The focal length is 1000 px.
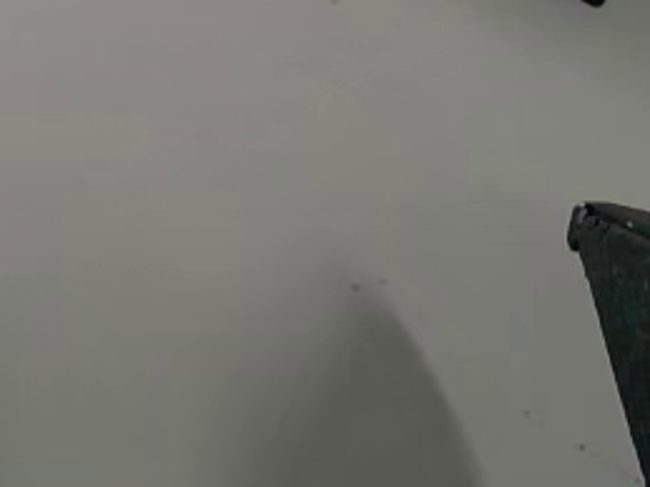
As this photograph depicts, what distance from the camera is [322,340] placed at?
12.4 centimetres

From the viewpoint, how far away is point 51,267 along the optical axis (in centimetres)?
11.5

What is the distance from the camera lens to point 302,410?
0.117 metres

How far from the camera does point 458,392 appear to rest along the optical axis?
4.92 inches

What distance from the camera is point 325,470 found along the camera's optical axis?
0.113m

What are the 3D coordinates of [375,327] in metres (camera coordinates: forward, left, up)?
(0.127, -0.006, -0.010)

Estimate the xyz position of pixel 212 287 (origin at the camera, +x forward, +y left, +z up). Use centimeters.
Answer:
(12.3, 1.4, -0.5)

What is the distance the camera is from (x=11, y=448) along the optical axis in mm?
99

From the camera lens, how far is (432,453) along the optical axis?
0.119 m

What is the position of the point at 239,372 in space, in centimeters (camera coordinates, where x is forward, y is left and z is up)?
(11.7, 1.0, -1.5)

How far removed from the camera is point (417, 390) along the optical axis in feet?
0.405

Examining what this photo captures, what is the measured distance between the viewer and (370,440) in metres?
0.117
